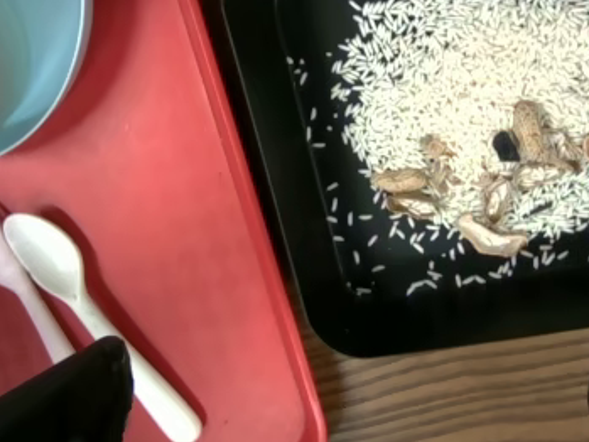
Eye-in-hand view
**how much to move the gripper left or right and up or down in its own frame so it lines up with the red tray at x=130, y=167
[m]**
0.121 metres to the left, 0.049 metres down.

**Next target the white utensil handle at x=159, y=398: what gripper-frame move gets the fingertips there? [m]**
0.112 metres to the left, 0.173 metres down, 0.148 metres forward.

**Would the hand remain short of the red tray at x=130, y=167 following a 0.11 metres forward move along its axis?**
Yes.

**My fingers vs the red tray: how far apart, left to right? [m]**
0.121 metres to the left.

